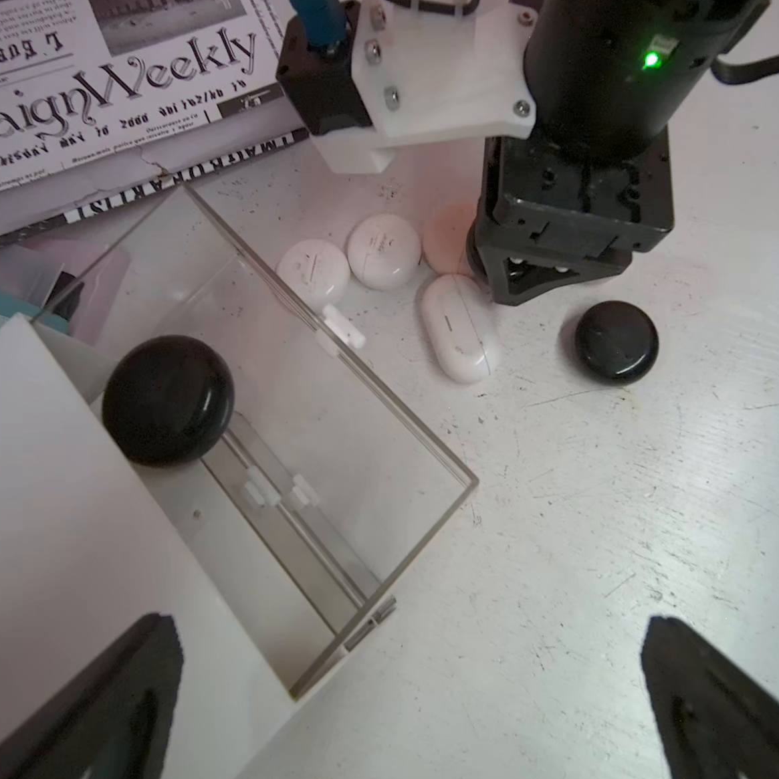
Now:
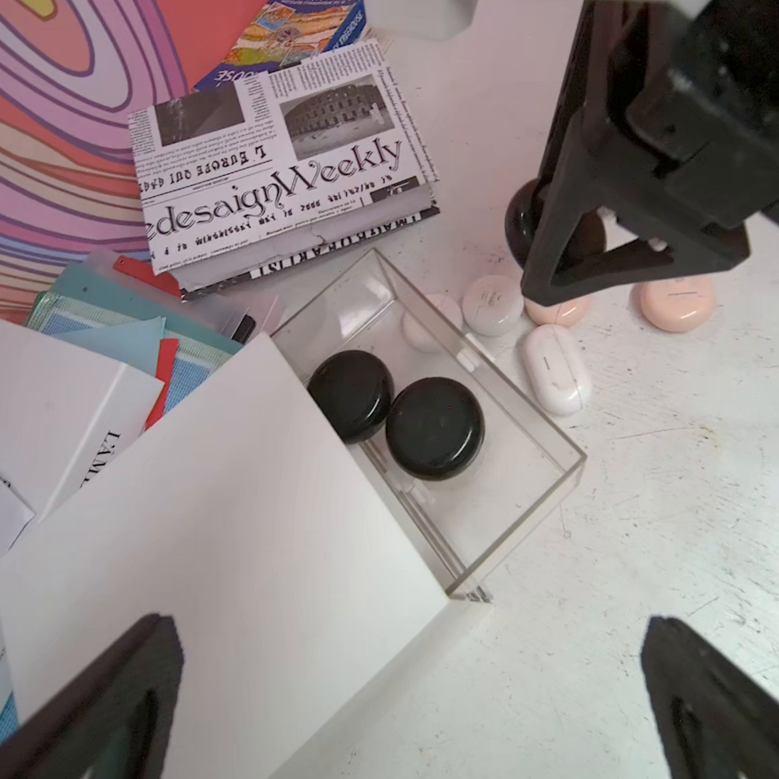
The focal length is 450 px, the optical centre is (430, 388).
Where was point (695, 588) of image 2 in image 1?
[611, 566]
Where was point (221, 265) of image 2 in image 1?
[15, 205]
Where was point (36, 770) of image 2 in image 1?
on the gripper
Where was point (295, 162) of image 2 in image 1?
[108, 59]
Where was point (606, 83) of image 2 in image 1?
moved
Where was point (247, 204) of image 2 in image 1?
[40, 118]
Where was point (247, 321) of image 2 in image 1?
[67, 282]
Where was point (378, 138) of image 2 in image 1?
[224, 29]
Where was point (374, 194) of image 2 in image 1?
[223, 107]
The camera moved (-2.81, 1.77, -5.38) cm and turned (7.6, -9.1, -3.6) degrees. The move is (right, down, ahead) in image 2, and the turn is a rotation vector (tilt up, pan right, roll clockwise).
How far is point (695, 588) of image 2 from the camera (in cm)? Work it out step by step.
In image 1: (611, 566)
Lens distortion: small, but non-square pixels can throw off triangulation
Estimated depth ≈ 26.6 cm
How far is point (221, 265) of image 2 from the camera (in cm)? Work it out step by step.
In image 1: (15, 205)
Lens distortion: small, but non-square pixels can throw off triangulation
Estimated depth ≈ 39.5 cm
